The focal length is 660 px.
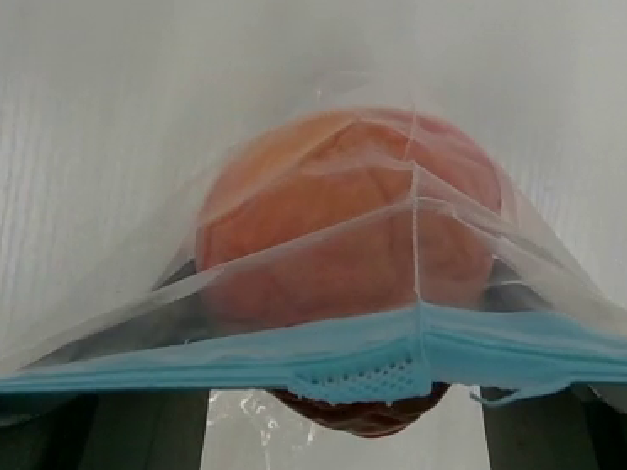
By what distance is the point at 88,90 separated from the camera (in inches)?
9.58

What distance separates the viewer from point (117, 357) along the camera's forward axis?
93mm

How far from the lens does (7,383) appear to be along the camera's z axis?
0.085 meters

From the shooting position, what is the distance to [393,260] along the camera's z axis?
11.0 centimetres

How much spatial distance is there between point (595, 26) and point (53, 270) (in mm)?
222

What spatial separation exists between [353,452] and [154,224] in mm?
113

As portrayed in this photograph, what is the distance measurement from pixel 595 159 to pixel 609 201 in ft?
0.056

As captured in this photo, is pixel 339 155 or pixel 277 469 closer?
pixel 339 155

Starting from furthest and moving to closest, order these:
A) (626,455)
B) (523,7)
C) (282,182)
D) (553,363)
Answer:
(523,7) → (282,182) → (553,363) → (626,455)

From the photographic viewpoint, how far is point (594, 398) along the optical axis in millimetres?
76

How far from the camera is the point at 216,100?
243mm

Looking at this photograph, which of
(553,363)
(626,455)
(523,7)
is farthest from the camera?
(523,7)

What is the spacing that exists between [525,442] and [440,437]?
0.164 metres

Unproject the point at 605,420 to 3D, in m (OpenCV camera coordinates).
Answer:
(0.031, 0.019, 0.068)

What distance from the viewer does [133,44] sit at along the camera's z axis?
9.50 inches

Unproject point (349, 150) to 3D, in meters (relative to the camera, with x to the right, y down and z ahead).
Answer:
(0.007, -0.016, 0.121)

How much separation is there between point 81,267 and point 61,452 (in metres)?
0.194

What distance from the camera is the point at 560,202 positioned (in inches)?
9.64

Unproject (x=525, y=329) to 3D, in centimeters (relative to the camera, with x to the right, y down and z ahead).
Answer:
(3.3, 1.5, 10.3)

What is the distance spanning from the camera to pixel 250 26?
240mm

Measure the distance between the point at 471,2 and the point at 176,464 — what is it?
7.74 inches

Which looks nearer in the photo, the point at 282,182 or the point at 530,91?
the point at 282,182
